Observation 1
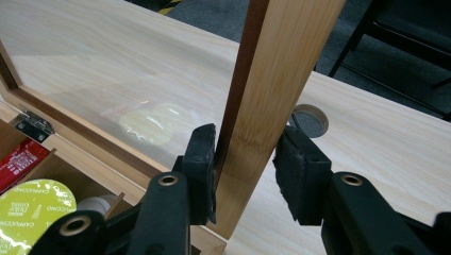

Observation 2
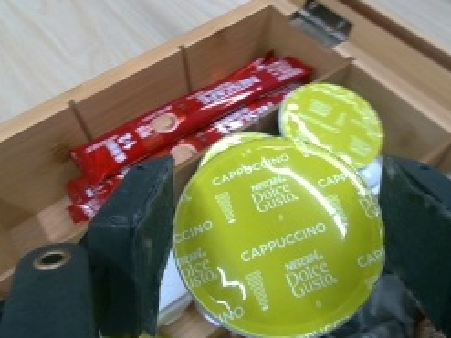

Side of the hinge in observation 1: left.
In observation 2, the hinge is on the right.
